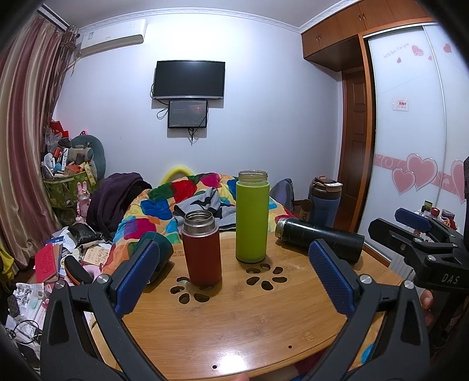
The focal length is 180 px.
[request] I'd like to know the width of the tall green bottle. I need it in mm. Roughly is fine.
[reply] about 60 mm
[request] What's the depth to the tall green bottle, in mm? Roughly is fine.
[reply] about 306 mm
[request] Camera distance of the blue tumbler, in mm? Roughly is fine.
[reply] about 369 mm
